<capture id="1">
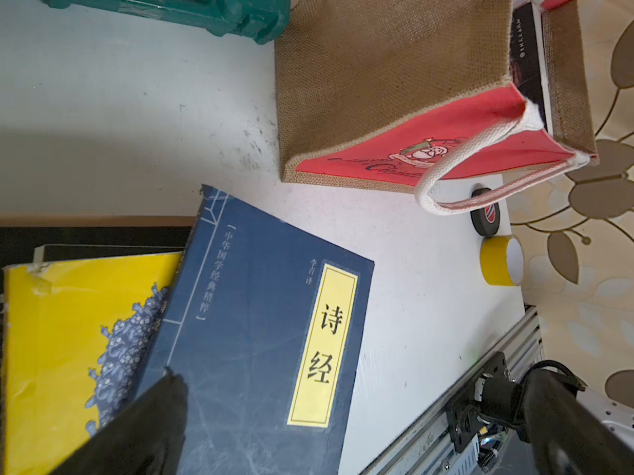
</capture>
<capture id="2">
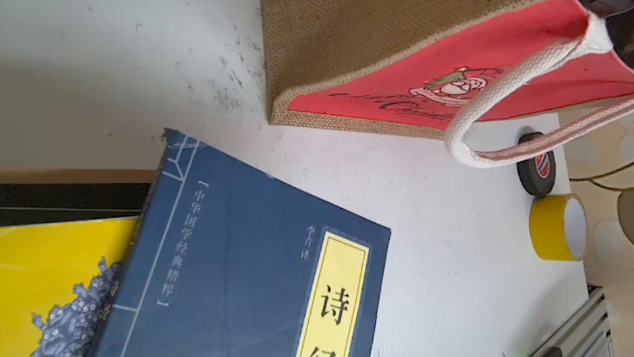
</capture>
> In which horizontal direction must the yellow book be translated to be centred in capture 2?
right
